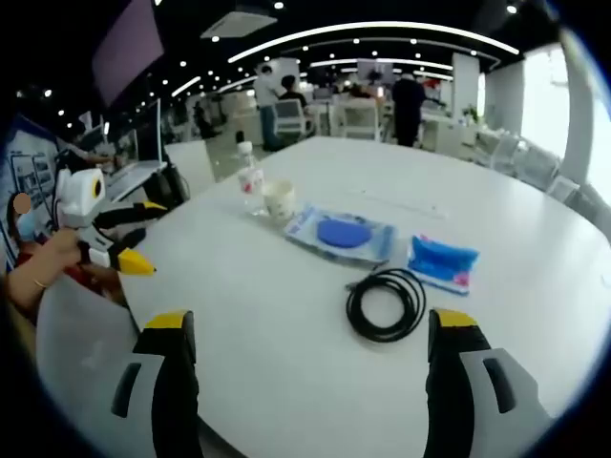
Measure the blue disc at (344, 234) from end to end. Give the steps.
Actual span ≈ 10.2 cm
Edges: (317, 230), (369, 239)
Span in pixels = √((369 - 317)² + (239 - 230)²) = 53 px
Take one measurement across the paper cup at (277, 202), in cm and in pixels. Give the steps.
Actual span ≈ 6.6 cm
Edges: (264, 205), (295, 199)
Span in pixels = √((295 - 264)² + (205 - 199)²) = 32 px
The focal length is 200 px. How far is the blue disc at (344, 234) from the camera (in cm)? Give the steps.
Distance from the camera = focal length × actual span / span in pixels = 200 × 10.2 / 53 = 38.5 cm
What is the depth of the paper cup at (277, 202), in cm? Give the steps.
Distance from the camera = focal length × actual span / span in pixels = 200 × 6.6 / 32 = 41.2 cm
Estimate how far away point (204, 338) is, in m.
0.235
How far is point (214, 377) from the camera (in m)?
0.186
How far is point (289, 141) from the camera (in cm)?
307.1
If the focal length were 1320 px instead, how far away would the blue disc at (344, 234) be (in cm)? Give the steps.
Distance from the camera = focal length × actual span / span in pixels = 1320 × 10.2 / 53 = 254.0 cm
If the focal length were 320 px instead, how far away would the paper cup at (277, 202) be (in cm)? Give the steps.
Distance from the camera = focal length × actual span / span in pixels = 320 × 6.6 / 32 = 66.0 cm
